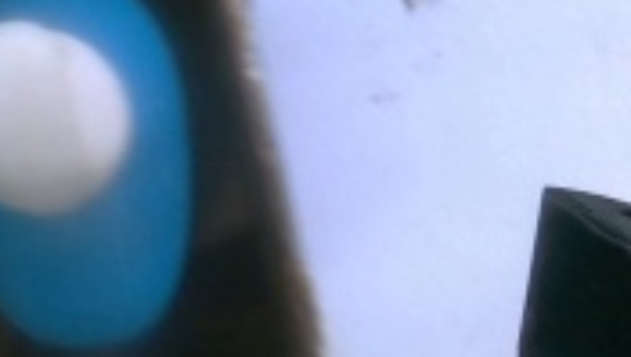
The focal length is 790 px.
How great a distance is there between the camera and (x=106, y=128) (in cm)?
13.6

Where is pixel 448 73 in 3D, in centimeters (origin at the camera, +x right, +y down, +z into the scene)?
(5.3, -4.3, 34.1)

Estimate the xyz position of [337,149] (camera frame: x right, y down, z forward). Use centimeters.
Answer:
(0.8, -1.2, 33.6)

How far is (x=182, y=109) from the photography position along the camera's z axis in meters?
0.171

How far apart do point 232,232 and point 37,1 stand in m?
0.181

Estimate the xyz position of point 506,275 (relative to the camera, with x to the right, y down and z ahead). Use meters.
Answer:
(0.077, 0.040, 0.346)

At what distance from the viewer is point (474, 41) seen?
0.342m

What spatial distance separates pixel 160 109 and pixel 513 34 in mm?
219

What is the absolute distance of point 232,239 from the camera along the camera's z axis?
0.326 metres

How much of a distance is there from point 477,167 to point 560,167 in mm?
34

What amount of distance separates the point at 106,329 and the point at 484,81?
226mm

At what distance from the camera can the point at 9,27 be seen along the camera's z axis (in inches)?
4.94

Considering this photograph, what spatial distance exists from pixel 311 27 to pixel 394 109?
0.049m

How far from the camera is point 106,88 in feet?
0.446

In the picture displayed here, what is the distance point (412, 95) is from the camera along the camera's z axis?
339 millimetres

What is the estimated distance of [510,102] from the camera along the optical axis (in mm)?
344

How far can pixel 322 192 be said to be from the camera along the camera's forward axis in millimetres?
335
